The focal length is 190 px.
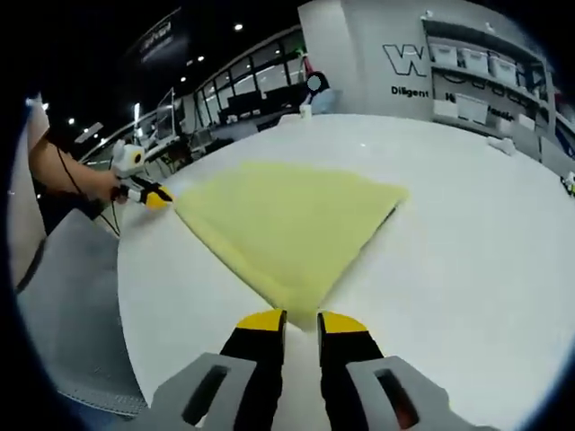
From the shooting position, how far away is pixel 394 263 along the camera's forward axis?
0.150m

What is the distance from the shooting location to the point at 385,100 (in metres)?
1.947

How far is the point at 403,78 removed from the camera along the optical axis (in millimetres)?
1596

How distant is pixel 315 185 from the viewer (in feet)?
0.920

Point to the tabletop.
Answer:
(467, 242)

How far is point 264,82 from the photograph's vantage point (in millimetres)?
3443

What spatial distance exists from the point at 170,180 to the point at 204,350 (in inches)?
25.28

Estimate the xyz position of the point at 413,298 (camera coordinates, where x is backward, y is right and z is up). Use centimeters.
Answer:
(-12.0, 9.0, -5.8)

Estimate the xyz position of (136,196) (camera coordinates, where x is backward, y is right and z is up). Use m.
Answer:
(-0.286, -0.336, 0.058)

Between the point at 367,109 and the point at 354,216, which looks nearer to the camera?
the point at 354,216

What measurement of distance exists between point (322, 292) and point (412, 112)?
2.681 meters

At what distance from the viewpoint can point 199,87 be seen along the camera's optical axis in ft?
14.567

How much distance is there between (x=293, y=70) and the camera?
2896 mm

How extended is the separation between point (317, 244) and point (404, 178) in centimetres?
19.3

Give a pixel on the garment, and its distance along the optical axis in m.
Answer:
(287,220), 0.225 m

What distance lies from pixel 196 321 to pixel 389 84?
2834 mm

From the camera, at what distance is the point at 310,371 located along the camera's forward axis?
0.314 feet

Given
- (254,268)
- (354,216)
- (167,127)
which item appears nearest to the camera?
(254,268)

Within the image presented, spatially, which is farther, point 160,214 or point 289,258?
point 160,214
